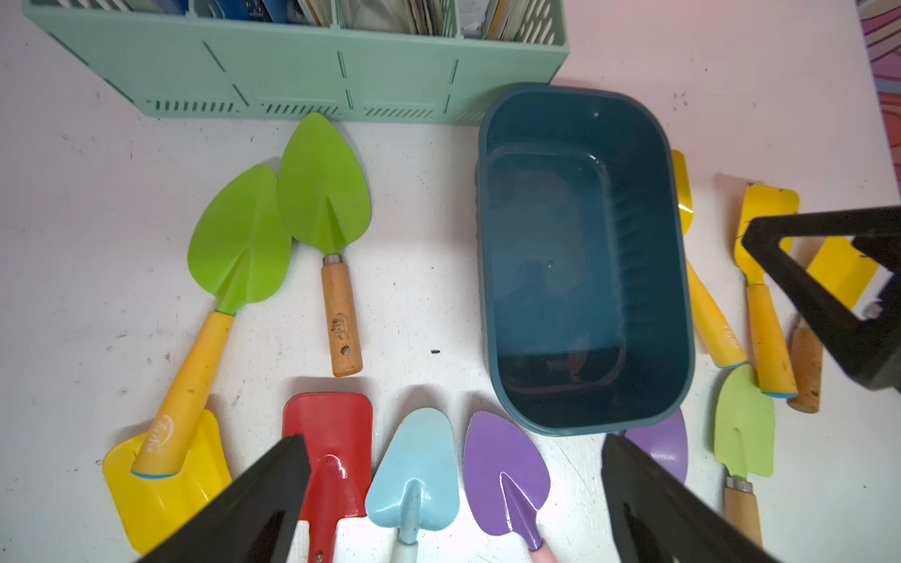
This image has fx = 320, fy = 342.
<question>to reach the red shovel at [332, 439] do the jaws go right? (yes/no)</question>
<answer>no</answer>
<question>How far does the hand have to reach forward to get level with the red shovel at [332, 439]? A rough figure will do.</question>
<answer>4 inches</answer>
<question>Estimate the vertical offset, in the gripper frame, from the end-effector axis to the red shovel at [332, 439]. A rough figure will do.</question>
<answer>down 5 inches</answer>
